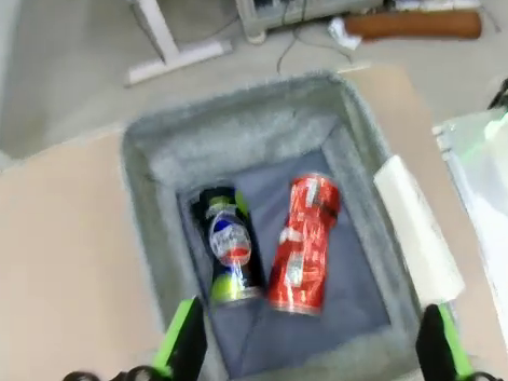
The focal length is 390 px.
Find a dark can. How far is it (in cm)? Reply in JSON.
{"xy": [219, 207], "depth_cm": 35.3}
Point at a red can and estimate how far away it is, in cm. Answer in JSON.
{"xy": [299, 271], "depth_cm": 33.5}
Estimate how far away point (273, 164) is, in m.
0.418
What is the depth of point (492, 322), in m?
0.360
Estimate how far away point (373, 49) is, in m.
1.467
